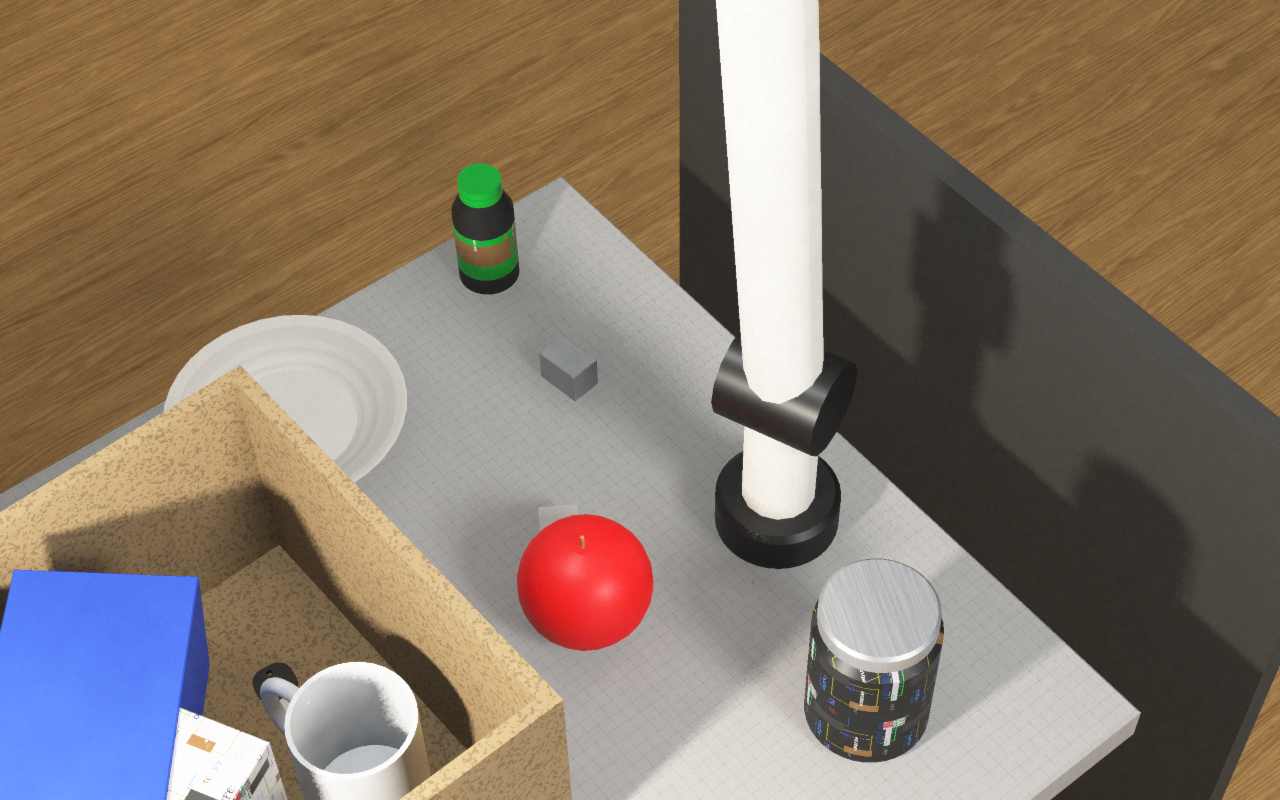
Query: From the camera, how far is the jar @ (873, 660)?
Result: 1.15 m
Query: I need to know: is point (1277, 40) over 5 m from the camera?
Result: no
Query: depth from camera for point (595, 624)
Result: 1.24 m
